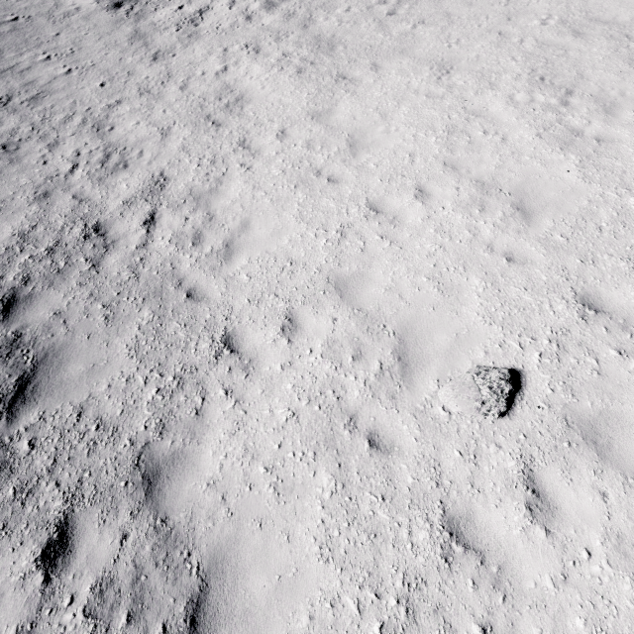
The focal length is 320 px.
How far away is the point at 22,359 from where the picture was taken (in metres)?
5.11

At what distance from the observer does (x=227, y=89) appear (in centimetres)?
984

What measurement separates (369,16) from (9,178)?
42.0 ft

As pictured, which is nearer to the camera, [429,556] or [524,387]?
[429,556]

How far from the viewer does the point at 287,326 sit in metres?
5.57

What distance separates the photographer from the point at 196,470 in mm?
4398

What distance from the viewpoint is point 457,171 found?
715 cm

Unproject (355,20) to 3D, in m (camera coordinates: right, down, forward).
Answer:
(1.40, -10.90, 11.65)

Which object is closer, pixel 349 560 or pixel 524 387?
pixel 349 560

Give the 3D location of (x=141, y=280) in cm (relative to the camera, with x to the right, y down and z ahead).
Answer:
(-340, -70, 613)

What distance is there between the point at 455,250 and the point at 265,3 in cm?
1434

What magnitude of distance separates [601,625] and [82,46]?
59.8 ft

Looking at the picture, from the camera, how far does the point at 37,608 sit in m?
3.54

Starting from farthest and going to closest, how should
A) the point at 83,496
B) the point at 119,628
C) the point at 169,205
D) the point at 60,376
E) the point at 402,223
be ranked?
the point at 169,205
the point at 402,223
the point at 60,376
the point at 83,496
the point at 119,628

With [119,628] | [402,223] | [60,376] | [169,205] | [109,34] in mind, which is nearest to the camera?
[119,628]

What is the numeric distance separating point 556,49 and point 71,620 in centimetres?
1576

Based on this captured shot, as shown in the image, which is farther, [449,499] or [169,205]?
[169,205]

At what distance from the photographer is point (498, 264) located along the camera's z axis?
19.0ft

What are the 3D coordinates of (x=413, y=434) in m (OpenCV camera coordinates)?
(1.37, 1.66, 4.48)

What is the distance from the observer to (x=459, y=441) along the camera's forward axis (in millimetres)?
4379

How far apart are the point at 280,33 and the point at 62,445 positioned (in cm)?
1427

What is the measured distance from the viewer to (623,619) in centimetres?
335

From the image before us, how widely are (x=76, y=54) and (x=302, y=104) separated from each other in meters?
8.06
